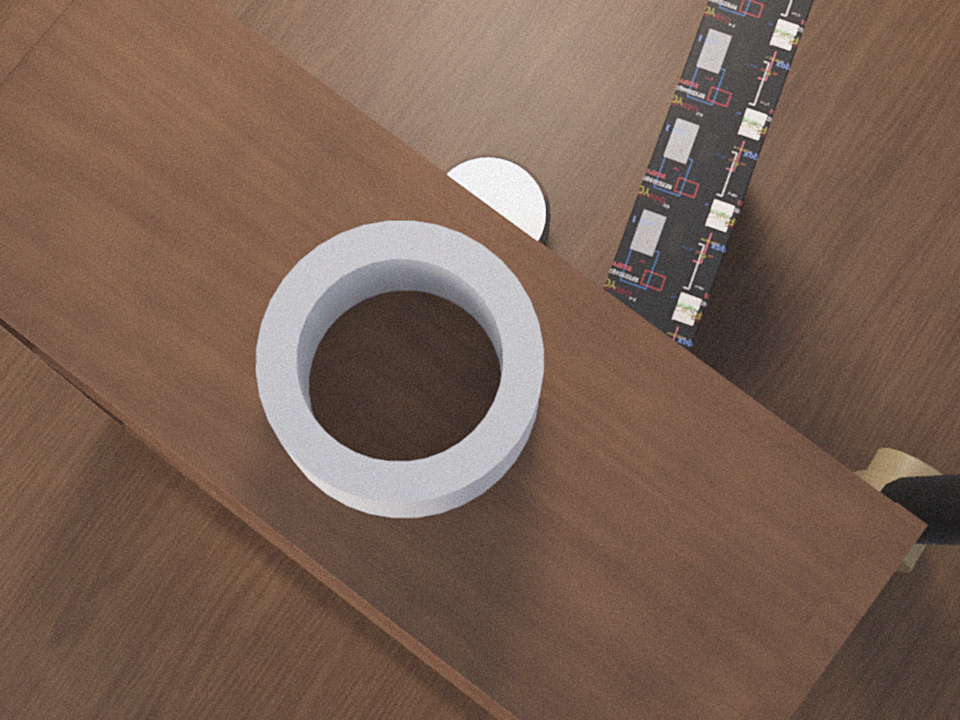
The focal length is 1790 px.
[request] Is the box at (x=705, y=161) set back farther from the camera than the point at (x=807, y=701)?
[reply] no
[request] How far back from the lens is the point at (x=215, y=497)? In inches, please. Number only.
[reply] 46.4
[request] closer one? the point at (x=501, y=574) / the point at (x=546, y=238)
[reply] point at (x=501, y=574)
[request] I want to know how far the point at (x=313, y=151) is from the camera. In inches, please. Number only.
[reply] 28.4
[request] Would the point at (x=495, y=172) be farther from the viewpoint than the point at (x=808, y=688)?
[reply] yes
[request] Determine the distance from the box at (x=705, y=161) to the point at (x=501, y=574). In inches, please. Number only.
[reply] 13.1
